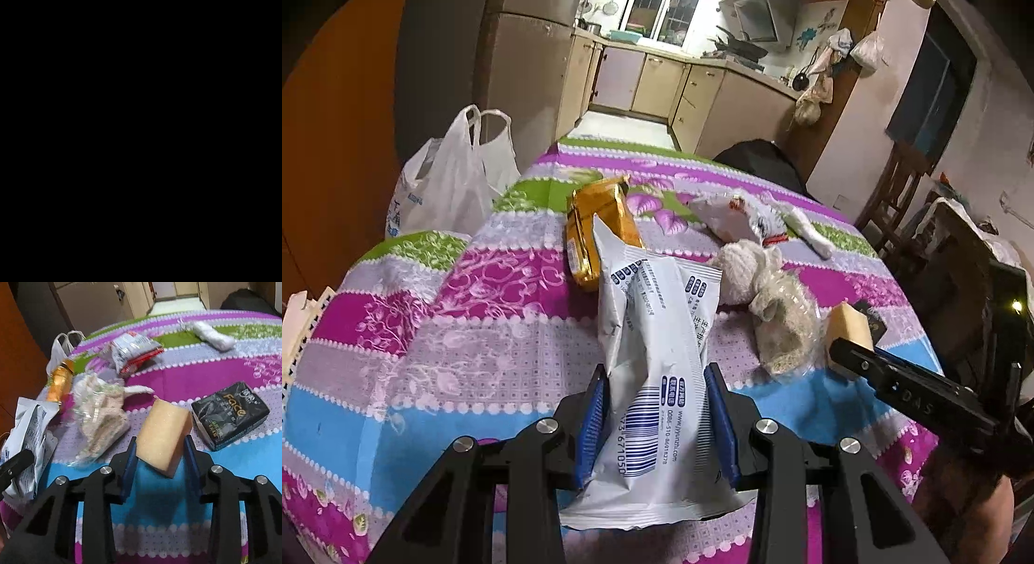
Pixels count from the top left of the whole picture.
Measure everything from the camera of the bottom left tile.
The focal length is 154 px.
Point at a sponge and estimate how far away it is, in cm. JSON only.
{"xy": [163, 436], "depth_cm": 10.7}
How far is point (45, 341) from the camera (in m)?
0.670
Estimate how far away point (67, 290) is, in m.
0.507
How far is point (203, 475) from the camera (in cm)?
7.5
